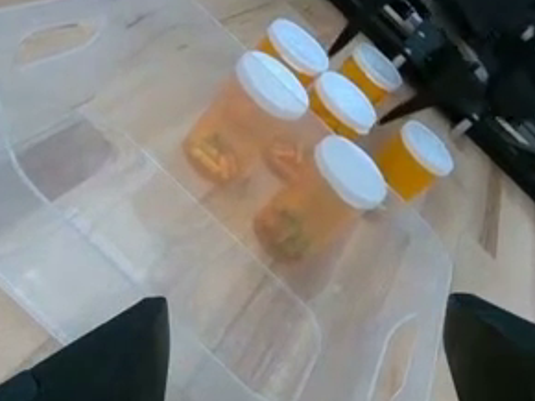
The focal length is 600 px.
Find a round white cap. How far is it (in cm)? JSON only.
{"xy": [301, 52], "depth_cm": 36.8}
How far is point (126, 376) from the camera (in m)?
0.08
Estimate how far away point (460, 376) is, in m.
0.10
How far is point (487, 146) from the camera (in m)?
0.71
